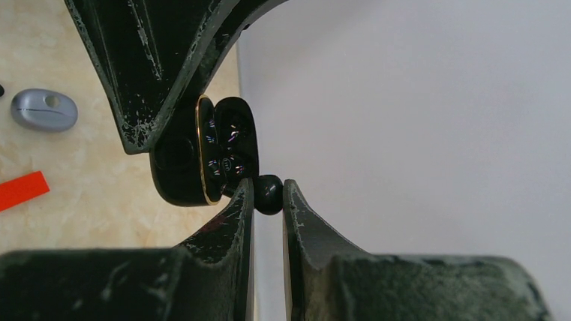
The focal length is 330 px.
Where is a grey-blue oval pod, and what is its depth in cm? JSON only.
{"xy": [42, 107], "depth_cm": 35.1}
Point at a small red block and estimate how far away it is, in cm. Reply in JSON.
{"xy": [22, 189], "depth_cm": 33.6}
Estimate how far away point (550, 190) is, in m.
0.470
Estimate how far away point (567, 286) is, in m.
0.453
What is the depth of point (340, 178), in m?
0.628
